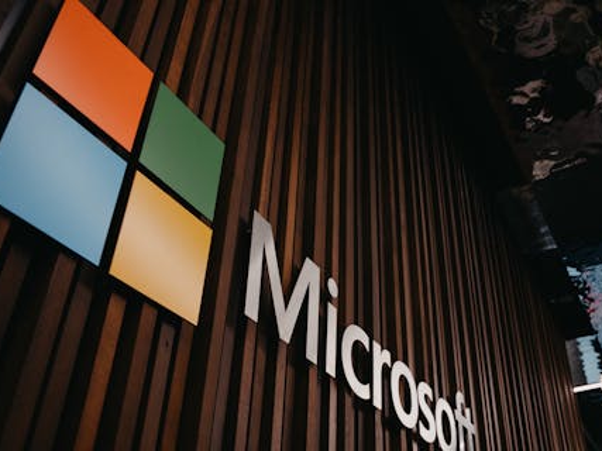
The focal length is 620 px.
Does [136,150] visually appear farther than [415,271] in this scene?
No

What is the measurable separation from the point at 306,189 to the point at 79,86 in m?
1.08

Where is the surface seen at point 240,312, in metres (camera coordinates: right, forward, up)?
(-0.16, 1.72, -0.24)

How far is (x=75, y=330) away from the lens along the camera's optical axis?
4.03 feet

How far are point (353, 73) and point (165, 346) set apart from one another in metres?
2.02

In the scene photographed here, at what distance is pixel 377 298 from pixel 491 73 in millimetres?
2454

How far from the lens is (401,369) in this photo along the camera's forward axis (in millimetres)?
2481

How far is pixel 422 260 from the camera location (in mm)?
3180

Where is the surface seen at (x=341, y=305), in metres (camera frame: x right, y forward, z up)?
(0.15, 2.28, -0.29)

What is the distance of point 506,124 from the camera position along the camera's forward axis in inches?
184

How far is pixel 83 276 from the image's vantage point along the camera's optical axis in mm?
1284

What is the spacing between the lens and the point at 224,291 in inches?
65.0

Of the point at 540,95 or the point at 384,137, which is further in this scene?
the point at 540,95

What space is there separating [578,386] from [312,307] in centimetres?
800

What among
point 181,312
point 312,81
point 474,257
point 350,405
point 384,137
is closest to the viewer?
point 181,312

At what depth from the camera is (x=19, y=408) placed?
3.54 feet

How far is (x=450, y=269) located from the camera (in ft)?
11.8

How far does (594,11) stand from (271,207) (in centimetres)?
296

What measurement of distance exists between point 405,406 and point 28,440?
5.63 ft

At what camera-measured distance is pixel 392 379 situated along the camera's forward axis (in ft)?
7.87

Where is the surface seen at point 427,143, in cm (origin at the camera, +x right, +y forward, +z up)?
(83, 399, 54)

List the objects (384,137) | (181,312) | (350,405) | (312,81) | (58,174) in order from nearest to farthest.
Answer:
(58,174), (181,312), (350,405), (312,81), (384,137)

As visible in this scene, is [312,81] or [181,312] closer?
[181,312]
